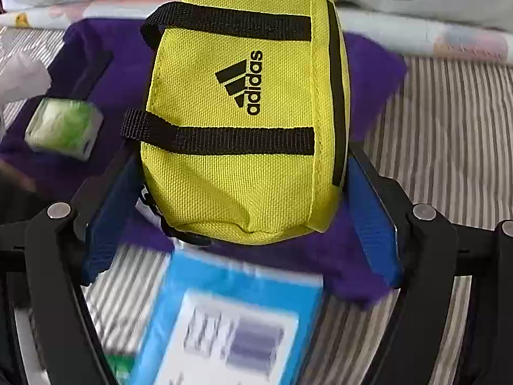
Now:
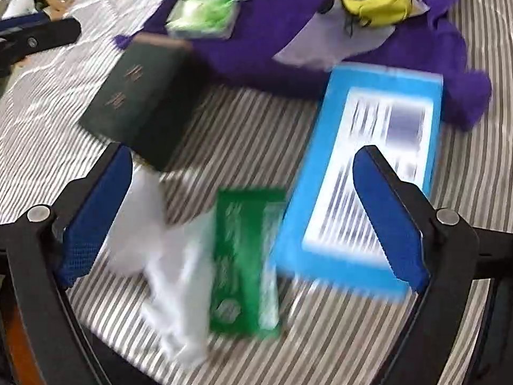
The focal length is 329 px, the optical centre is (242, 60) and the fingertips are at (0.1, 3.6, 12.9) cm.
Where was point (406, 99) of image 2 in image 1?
[260, 312]
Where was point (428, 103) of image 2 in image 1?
[291, 318]
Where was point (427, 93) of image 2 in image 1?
[292, 303]
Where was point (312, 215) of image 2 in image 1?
out of view
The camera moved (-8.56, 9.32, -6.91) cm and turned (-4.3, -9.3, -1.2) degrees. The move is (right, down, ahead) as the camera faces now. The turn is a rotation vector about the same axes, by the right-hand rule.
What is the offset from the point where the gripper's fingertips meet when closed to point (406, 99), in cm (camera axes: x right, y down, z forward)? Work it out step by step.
In image 1: (260, 312)
Lens distortion: too large to triangulate
Depth ≈ 20.9 cm
Right of the camera ≈ 11.5 cm
Down from the camera ≈ 2.7 cm
Offset = (right, down, depth) − fingertips = (11.5, 2.7, 20.9) − (0.1, 3.6, 12.9) = (11.4, -0.9, 8.0) cm
Between the fingers? no
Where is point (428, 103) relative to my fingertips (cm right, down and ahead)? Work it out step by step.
In image 1: (291, 318)
Lens distortion: too large to triangulate
Depth ≈ 20.2 cm
Right of the camera ≈ 13.0 cm
Down from the camera ≈ 3.0 cm
Offset = (right, down, depth) − fingertips = (13.0, 3.0, 20.2) − (0.1, 3.6, 12.9) = (12.9, -0.6, 7.3) cm
Between the fingers? no
